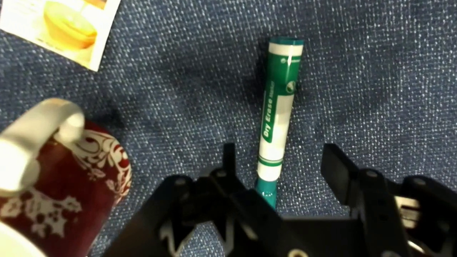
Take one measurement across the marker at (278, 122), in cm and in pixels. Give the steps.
True size ~ 1.8 cm
Endpoints: (261, 119), (289, 124)
Apparent size = sqrt((289 - 261)**2 + (124 - 119)**2) = 28 px
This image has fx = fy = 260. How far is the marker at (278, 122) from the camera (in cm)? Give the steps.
Depth = focal length * true size / apparent size = 260 * 1.8 / 28 = 16.7 cm
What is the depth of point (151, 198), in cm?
10.4
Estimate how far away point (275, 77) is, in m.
0.155
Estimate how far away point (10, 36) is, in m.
0.153
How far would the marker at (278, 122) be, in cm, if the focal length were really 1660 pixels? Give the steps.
Depth = focal length * true size / apparent size = 1660 * 1.8 / 28 = 106.7 cm
